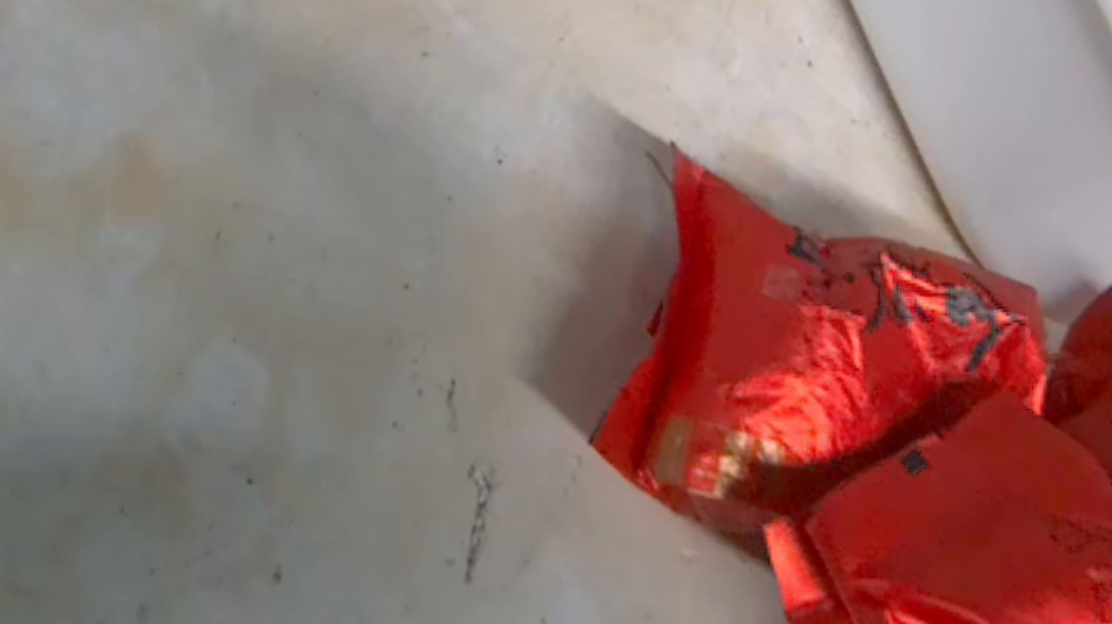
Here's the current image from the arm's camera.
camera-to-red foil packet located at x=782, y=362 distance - 17.9 centimeters
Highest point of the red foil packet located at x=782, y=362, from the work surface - 3.8 centimeters
